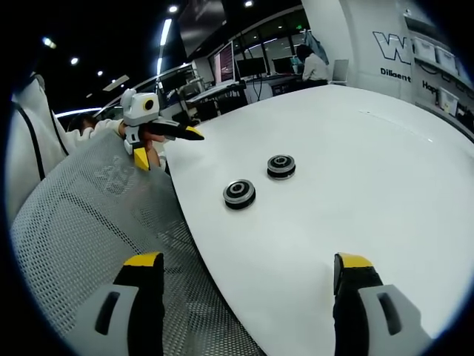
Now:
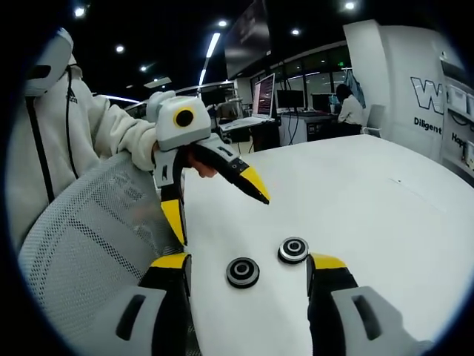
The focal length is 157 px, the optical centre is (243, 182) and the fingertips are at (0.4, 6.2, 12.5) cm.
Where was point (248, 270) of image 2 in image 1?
[243, 187]
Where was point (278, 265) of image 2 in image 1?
[270, 181]
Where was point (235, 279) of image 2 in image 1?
[232, 198]
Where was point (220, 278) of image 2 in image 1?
[218, 206]
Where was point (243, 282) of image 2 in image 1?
[241, 200]
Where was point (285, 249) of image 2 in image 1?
[272, 164]
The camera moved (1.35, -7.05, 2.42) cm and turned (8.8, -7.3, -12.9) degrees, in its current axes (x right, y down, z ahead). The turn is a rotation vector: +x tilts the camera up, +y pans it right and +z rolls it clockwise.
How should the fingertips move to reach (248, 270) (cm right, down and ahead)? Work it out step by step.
Same point in image 1: (243, 187)
Lens distortion: too large to triangulate
Depth by eye ≈ 17.7 cm
Right of the camera ≈ 0.7 cm
Down from the camera ≈ 11.2 cm
Offset = (right, down, depth) − fingertips = (0.7, 11.2, 17.7) − (0.4, 6.2, 12.5) = (0.3, 5.0, 5.2) cm
Between the fingers? no
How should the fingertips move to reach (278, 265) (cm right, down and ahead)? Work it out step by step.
Same point in image 1: (270, 181)
Lens distortion: too large to triangulate
Depth by eye ≈ 19.4 cm
Right of the camera ≈ 5.0 cm
Down from the camera ≈ 11.7 cm
Offset = (right, down, depth) − fingertips = (5.0, 11.7, 19.4) − (0.4, 6.2, 12.5) = (4.6, 5.5, 6.9) cm
Between the fingers? no
